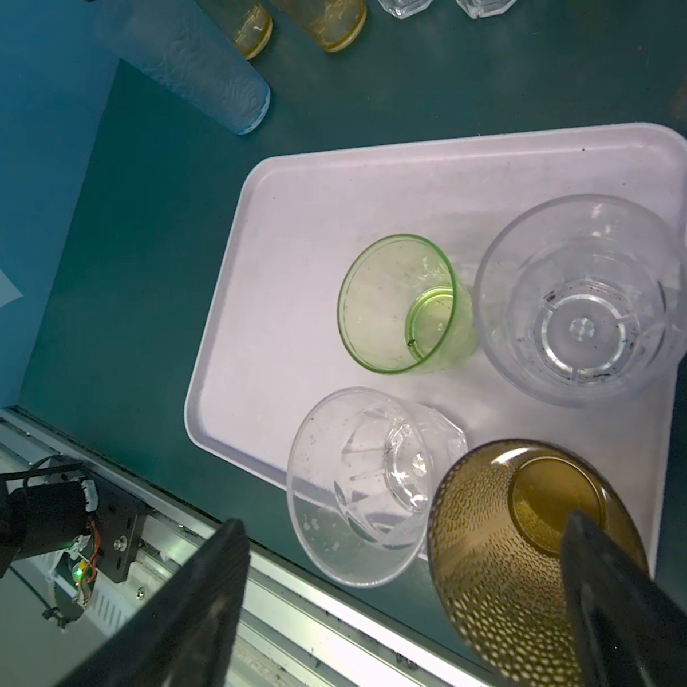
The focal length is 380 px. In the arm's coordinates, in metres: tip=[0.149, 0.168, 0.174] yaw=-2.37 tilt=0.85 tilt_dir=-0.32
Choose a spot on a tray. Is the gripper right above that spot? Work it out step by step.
Tray: pixel (322, 204)
Going straight down, the gripper lands at: (512, 472)
Error right in the picture ~ -0.159 m
Error up in the picture ~ 0.213 m
Picture right, in the arm's axes = (cos(yaw), sin(yaw)) = (cos(-2.37), sin(-2.37)) = (-0.717, -0.697)
Picture up, in the arm's axes = (-sin(yaw), cos(yaw)) = (0.697, -0.717)
Move = error right * picture right + error up * picture up = -0.159 * (-0.717, -0.697) + 0.213 * (0.697, -0.717) = (0.262, -0.042) m
Target = tip + move = (0.149, 0.168) + (0.262, -0.042) = (0.411, 0.126) m
Length of the move = sqrt(0.262**2 + (-0.042)**2) = 0.265 m
Lined up (within 0.02 m)? 0.265 >= 0.02, so no
